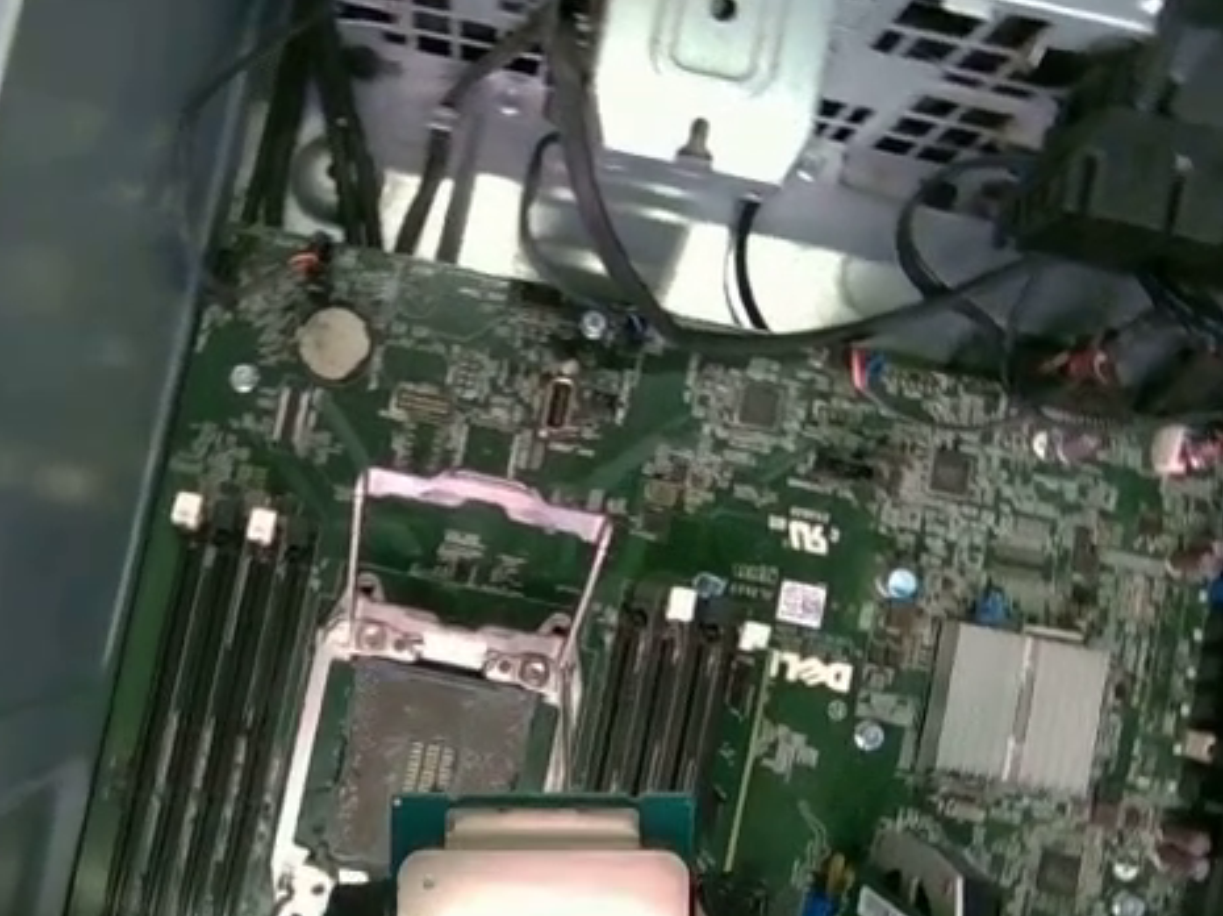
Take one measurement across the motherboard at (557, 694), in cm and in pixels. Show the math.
Actual size ≈ 30.3 cm
Opposite edges: (131, 612), (1177, 815)
Size in pixels = √((1177 - 131)² + (815 - 612)²) = 1066 px
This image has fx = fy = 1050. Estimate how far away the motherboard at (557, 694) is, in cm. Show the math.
Depth = focal length × actual size / size in pixels = 1050 × 30.3 / 1066 = 29.8 cm
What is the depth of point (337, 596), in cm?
29.4
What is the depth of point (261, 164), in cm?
31.7
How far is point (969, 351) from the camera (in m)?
0.315
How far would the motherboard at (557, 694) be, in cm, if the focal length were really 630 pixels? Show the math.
Depth = focal length × actual size / size in pixels = 630 × 30.3 / 1066 = 17.9 cm
